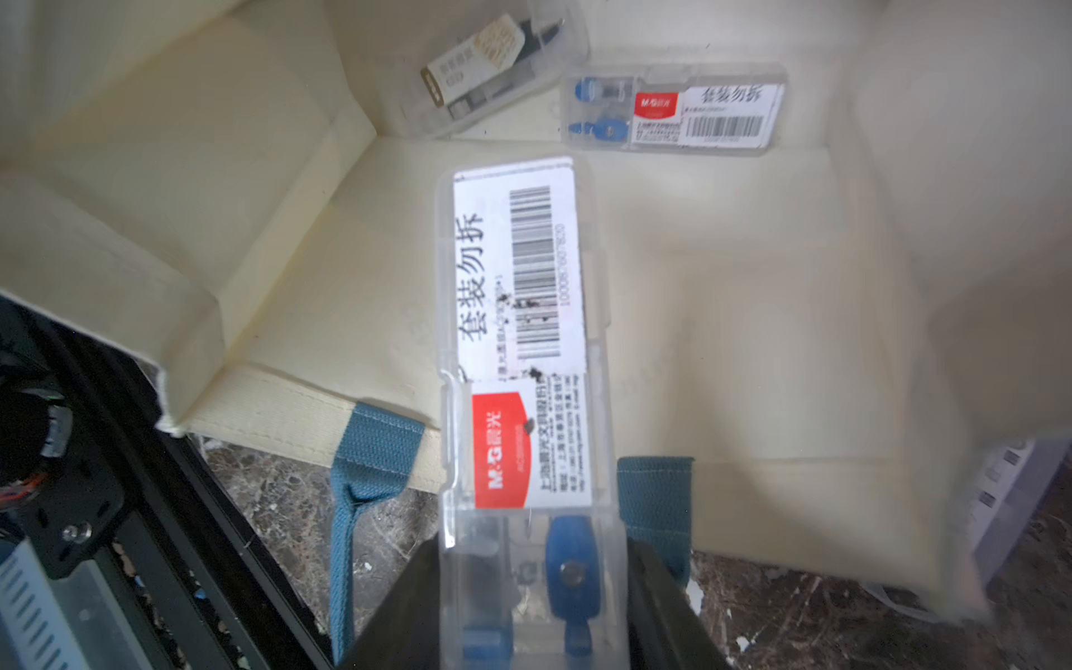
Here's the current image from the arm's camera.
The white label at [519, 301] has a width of 3.0 cm.
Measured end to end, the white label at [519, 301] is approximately 4.8 cm.
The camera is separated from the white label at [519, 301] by 9.0 cm.
